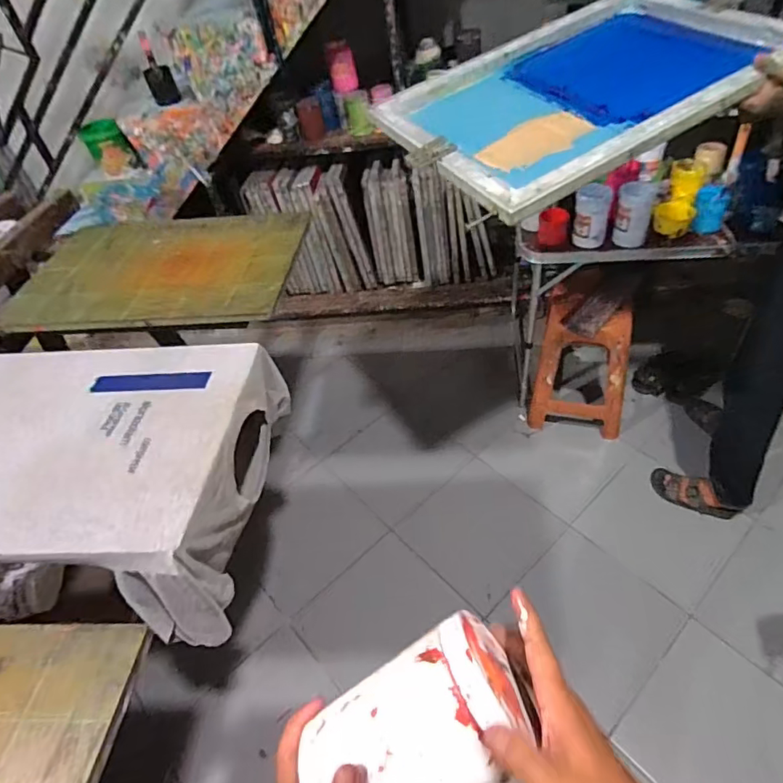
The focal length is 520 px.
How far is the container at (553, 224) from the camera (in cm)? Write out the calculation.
Edge pixels: (554, 206), (554, 247)
True size ≈ 11.8 cm
Size in the image = 247 − 206 = 41 px
Depth = focal length × true size / size in the image = 520 × 11.8 / 41 = 149.7 cm
